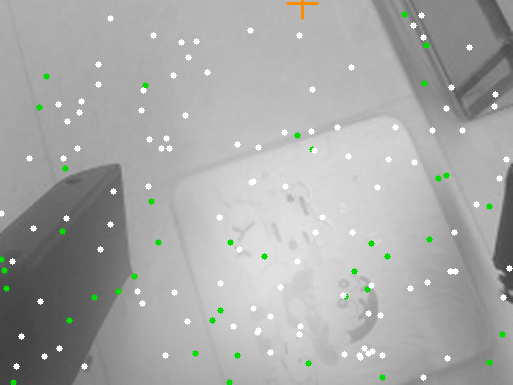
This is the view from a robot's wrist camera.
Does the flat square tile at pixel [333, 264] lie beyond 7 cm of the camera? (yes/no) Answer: yes
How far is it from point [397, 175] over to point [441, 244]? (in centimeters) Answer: 1.9 cm
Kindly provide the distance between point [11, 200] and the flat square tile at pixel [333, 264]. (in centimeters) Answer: 7.9 cm
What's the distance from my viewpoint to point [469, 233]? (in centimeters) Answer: 11.4 cm
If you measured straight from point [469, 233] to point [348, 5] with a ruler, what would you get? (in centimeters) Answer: 6.6 cm
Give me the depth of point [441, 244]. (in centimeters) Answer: 11.0 cm
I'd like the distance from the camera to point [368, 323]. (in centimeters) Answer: 10.7 cm
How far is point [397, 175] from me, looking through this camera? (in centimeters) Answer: 11.2 cm
